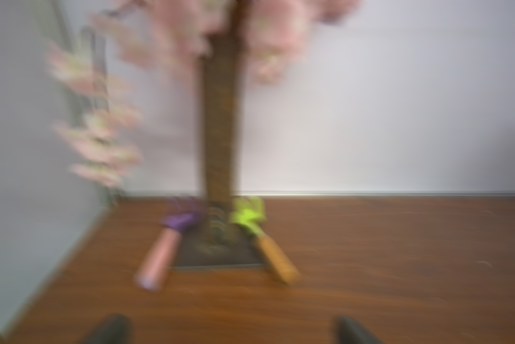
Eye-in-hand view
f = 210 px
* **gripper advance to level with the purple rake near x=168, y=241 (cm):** 20.0
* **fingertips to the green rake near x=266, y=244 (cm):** 21.9
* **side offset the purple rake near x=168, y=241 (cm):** left by 10.0
